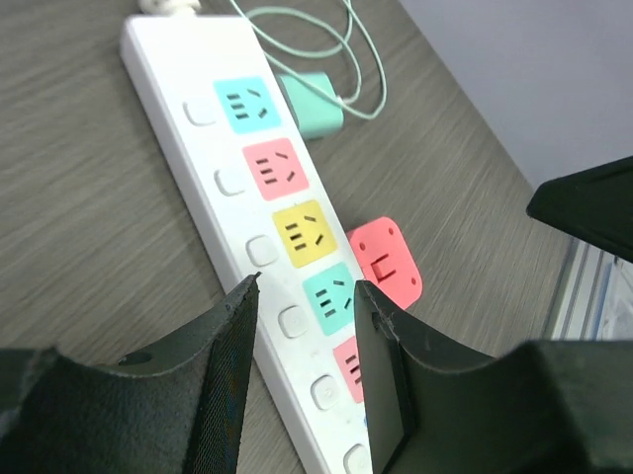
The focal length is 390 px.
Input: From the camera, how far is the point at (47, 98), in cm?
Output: 20.0 cm
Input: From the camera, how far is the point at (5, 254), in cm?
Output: 17.5 cm
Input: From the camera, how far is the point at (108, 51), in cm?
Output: 22.3 cm
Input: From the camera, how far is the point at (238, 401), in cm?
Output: 10.1 cm
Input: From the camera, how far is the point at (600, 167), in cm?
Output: 12.2 cm
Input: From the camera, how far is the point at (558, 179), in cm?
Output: 12.9 cm
